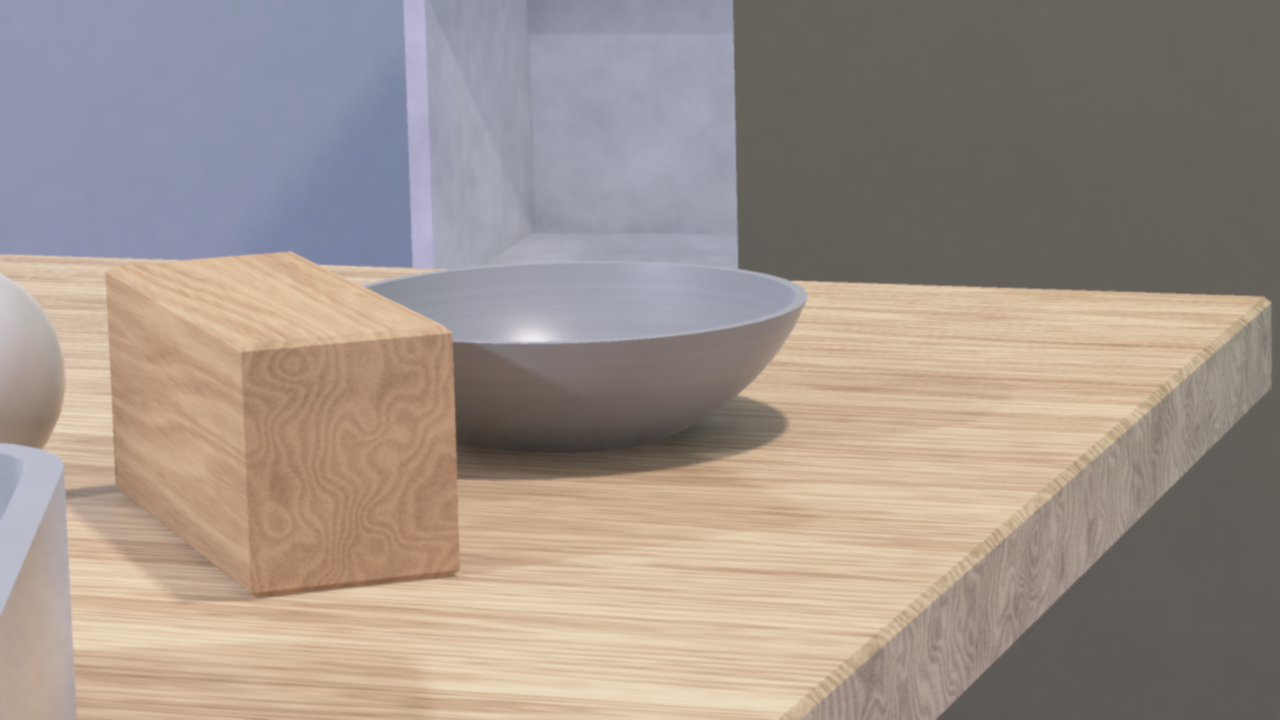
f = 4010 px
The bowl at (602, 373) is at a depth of 965 mm.
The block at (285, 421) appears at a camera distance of 850 mm.
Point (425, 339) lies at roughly 859 mm from the camera.
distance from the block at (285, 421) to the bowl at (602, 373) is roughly 132 mm
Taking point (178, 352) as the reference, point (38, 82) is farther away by 2567 mm.
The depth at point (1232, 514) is 2011 mm.
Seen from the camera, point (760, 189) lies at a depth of 2064 mm.
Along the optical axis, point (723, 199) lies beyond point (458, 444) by 1812 mm.
